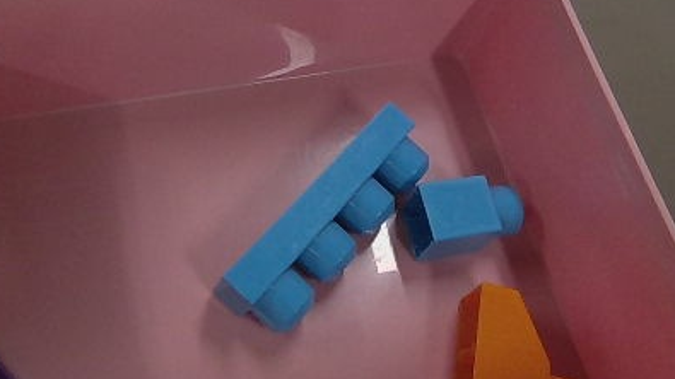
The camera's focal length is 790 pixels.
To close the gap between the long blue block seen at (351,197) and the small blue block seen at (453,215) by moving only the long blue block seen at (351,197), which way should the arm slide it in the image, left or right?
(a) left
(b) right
b
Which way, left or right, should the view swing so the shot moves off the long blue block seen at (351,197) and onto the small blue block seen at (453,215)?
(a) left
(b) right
b
